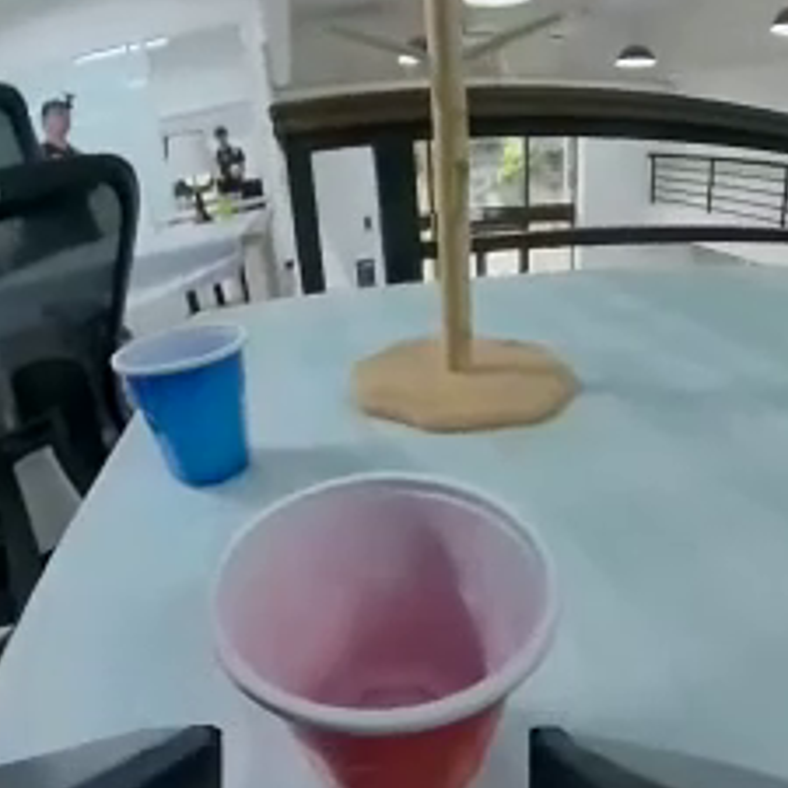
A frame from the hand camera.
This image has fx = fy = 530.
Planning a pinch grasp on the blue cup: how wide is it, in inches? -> roughly 2.2 inches
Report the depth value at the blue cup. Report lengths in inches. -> roughly 10.3 inches
